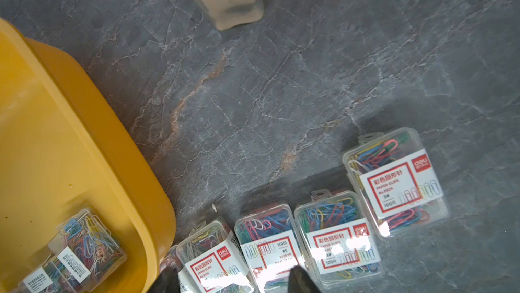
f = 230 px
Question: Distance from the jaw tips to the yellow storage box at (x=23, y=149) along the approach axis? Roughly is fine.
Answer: 7 inches

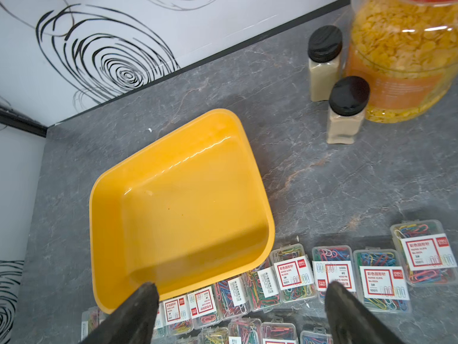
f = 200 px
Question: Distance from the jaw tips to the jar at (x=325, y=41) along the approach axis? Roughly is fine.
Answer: 10 inches

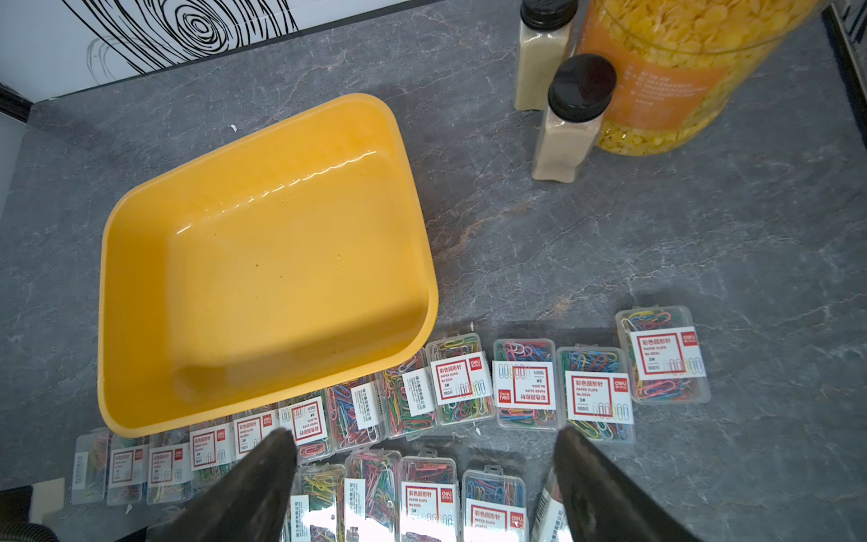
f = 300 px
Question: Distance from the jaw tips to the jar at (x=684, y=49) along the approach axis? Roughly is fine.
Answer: 7 inches

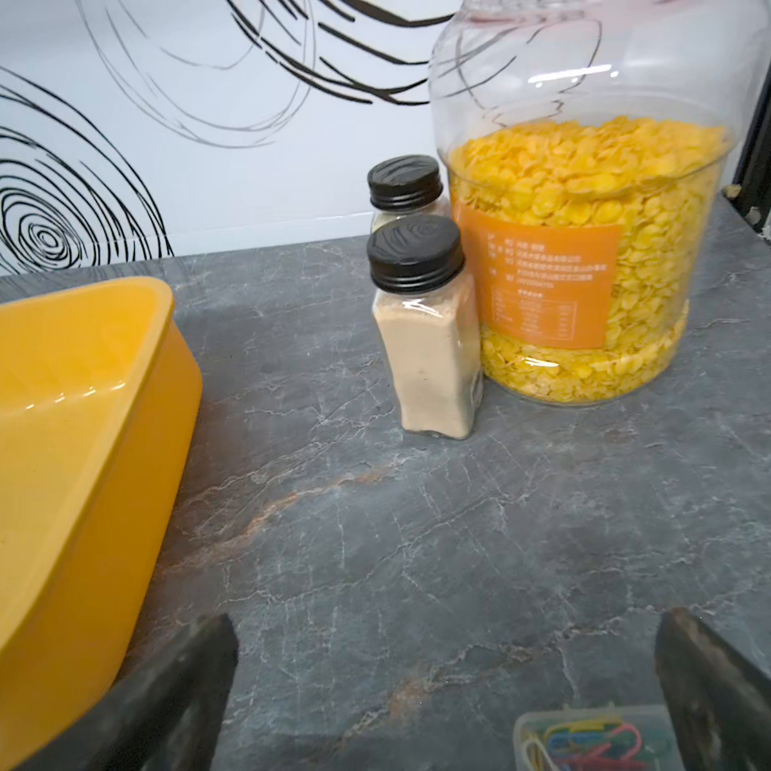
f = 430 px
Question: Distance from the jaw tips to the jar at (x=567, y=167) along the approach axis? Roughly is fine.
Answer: 5 inches

